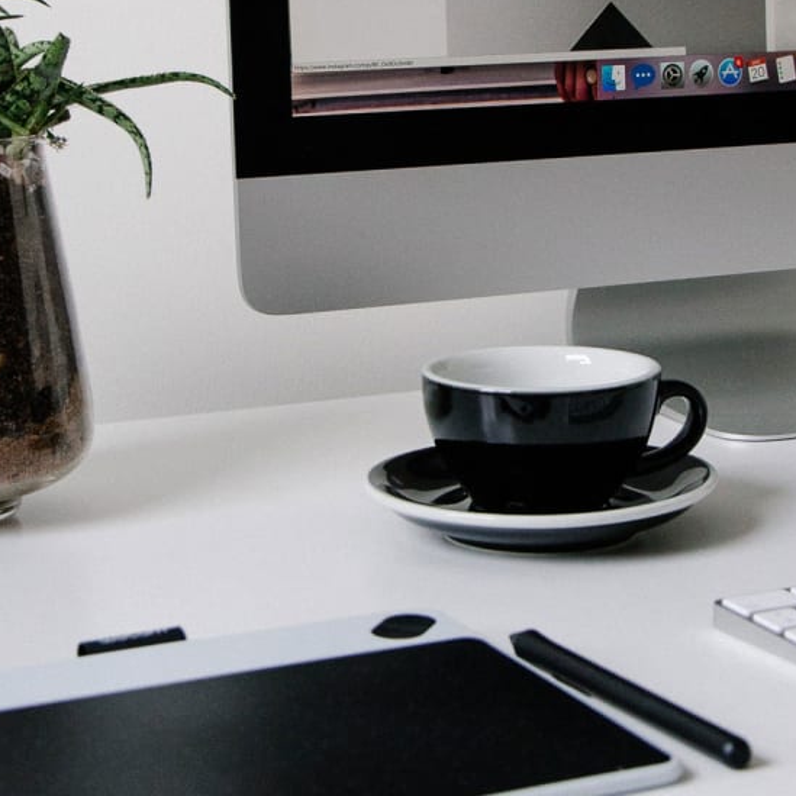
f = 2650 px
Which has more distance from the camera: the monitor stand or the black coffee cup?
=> The monitor stand.
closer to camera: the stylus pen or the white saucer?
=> The stylus pen.
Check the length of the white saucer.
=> 0.141 m.
